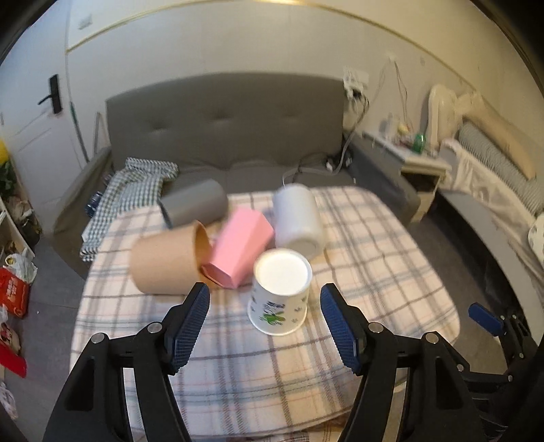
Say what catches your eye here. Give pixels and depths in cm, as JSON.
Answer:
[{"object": "white cup", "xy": [298, 221], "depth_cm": 26.7}, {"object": "grey cup", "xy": [194, 202], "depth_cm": 30.0}, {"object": "pink cup", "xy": [240, 253], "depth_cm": 24.6}, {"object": "printed paper cup", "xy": [279, 291], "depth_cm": 17.5}, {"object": "plaid tablecloth", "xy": [374, 272], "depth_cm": 28.5}, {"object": "brown cup", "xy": [167, 264], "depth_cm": 20.4}]

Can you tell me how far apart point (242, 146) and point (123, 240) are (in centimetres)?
71.7

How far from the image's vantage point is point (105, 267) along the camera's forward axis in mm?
271

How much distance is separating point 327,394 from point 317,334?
0.076m

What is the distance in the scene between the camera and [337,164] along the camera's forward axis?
37.16 inches

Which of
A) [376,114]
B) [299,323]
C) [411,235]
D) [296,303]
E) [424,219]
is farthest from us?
[424,219]

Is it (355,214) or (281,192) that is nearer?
(281,192)

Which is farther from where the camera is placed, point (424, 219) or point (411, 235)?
point (424, 219)

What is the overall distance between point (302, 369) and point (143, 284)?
203 millimetres

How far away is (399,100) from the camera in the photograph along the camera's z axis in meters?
0.896

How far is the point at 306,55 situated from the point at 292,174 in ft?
2.077

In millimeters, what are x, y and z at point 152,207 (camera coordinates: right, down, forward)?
(-232, -51, 387)

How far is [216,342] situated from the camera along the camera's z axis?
21.0 cm

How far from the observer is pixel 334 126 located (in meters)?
0.881

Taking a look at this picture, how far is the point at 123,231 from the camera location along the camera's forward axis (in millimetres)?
333

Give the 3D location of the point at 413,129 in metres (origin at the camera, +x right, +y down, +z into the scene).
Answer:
(1.018, -0.707, 1.032)

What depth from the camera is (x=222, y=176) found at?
2.873ft

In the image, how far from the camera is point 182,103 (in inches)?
28.78
